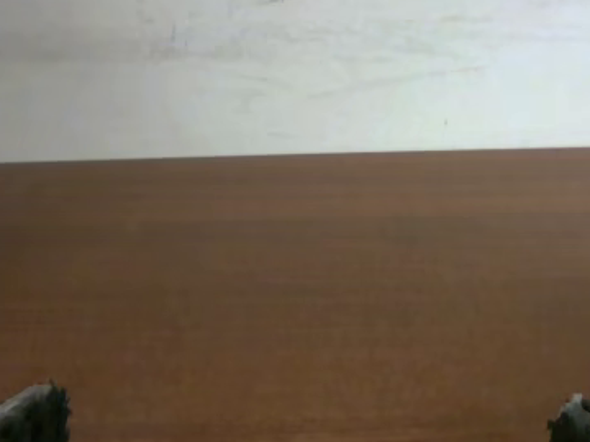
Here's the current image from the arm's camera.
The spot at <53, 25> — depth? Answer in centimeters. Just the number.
55.7

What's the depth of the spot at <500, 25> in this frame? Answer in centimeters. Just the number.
53.7

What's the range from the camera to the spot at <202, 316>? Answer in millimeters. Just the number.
377

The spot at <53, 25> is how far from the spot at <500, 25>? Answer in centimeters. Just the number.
45.6

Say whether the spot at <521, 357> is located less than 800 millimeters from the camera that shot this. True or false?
true

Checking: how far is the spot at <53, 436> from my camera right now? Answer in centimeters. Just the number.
9.4

